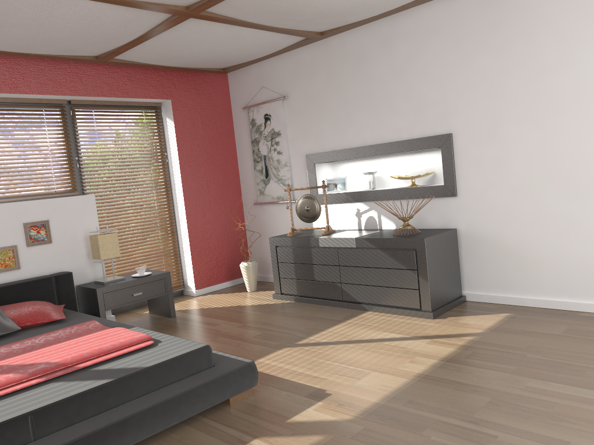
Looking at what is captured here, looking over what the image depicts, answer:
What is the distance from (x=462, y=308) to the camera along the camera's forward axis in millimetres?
4011

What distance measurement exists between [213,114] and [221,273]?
5.87ft

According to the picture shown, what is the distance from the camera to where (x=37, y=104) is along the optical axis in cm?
463

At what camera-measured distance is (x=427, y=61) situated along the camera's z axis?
4.19 meters

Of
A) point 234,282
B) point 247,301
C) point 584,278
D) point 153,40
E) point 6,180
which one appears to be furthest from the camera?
point 234,282

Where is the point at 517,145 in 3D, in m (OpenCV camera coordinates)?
(1.62, -0.56, 3.78)

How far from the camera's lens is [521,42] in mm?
3665

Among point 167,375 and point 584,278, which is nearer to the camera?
point 167,375

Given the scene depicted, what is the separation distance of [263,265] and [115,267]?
5.38ft

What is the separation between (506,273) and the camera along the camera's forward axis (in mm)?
3972

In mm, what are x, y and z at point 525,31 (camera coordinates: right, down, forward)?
(1613, -1350, 3634)

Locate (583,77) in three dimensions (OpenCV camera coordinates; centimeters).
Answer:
(191, -96, 342)

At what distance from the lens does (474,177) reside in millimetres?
4040

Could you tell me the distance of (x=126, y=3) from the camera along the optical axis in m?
3.26

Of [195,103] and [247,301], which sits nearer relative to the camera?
[247,301]

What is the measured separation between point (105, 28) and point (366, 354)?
2861 millimetres

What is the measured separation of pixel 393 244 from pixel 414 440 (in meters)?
1.98

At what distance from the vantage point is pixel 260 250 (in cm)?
595

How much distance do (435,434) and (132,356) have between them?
1.56m

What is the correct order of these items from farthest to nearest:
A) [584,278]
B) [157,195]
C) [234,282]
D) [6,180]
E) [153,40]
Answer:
[234,282] > [157,195] > [6,180] > [153,40] > [584,278]

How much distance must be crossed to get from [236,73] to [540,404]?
4.64m

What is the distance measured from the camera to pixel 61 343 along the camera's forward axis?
2923mm

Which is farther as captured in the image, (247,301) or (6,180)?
(247,301)
